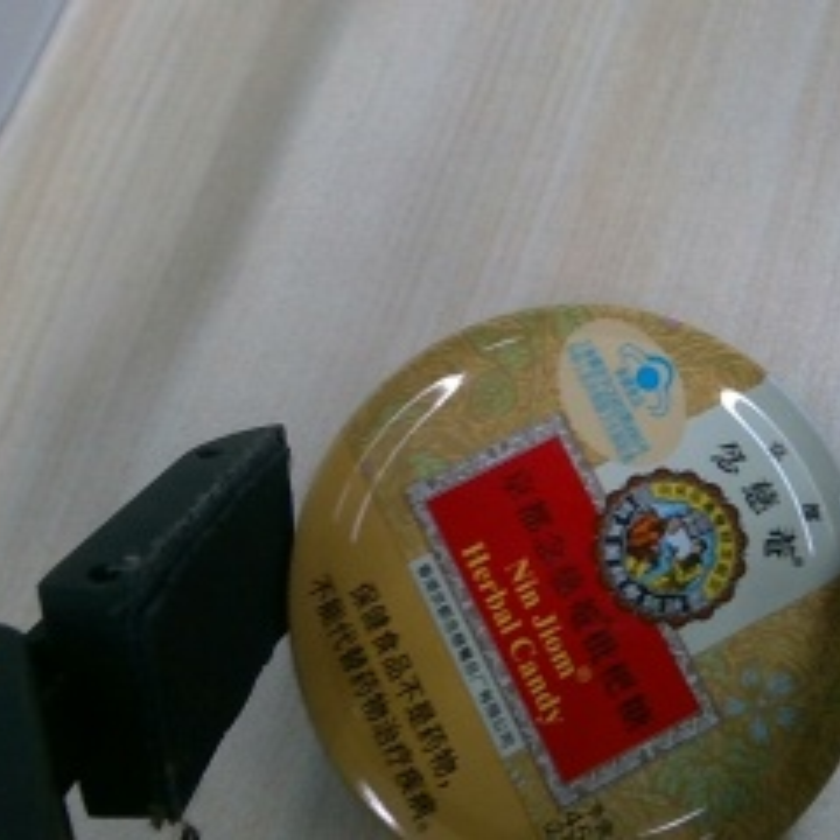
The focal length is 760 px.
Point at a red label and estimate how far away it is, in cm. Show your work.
Position in the image: (593, 670)
Endpoints: (488, 469), (633, 748)
Apparent size = sqrt((633 - 488)**2 + (748 - 469)**2) = 314 px
True size ~ 3.6 cm
Depth = focal length * true size / apparent size = 760 * 3.6 / 314 = 8.7 cm
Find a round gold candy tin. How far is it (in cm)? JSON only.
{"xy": [582, 596], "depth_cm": 8.9}
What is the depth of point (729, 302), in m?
0.121
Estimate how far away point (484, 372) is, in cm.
9.3
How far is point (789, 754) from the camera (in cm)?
8.7
